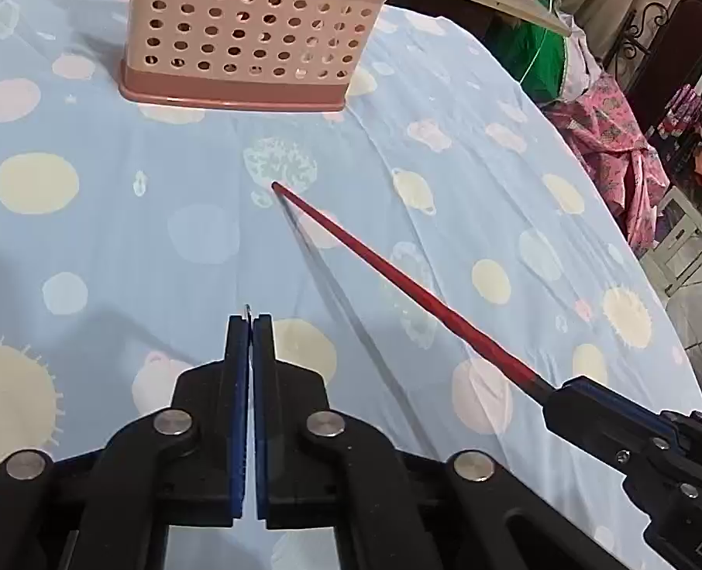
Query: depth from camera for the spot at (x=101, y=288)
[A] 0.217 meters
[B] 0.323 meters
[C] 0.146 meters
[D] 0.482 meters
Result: A
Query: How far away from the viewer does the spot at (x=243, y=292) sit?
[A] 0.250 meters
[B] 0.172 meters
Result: A
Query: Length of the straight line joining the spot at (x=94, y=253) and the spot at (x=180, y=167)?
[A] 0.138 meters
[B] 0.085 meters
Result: B
